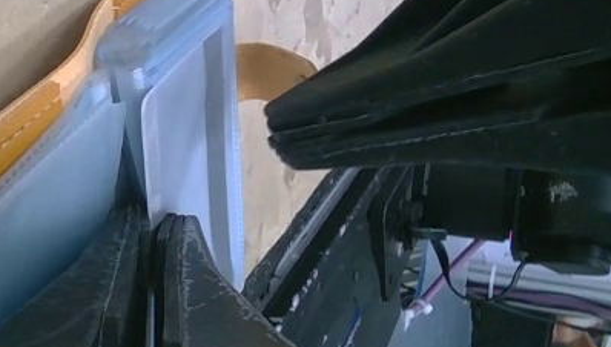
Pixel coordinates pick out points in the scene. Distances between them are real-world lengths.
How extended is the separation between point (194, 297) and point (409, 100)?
68mm

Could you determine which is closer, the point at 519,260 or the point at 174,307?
the point at 174,307

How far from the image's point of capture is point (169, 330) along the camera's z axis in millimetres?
81

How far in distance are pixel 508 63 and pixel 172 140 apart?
0.072 metres

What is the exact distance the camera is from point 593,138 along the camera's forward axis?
0.128 m

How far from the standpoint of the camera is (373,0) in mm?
398

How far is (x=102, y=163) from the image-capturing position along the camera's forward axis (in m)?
0.129

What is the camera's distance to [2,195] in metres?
0.102

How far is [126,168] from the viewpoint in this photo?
13.9cm

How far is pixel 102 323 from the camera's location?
81mm

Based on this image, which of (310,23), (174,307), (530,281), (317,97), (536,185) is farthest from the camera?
(530,281)

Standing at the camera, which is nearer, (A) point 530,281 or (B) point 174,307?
(B) point 174,307

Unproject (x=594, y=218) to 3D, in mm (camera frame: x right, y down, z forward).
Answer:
(165, 25, 419)

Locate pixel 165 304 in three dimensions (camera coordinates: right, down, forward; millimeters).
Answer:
(-20, 18, 91)

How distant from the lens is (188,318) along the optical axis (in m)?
0.085

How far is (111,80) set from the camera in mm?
131

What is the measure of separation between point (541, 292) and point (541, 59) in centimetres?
75.0

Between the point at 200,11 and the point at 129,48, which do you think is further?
the point at 200,11

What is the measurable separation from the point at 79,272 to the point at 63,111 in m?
0.036

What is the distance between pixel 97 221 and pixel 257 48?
0.368 feet

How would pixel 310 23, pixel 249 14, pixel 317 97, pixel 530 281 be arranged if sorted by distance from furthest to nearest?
pixel 530 281, pixel 310 23, pixel 249 14, pixel 317 97

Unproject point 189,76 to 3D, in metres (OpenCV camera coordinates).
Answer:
(-0.028, -0.023, 0.153)

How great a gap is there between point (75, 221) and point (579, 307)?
789 millimetres
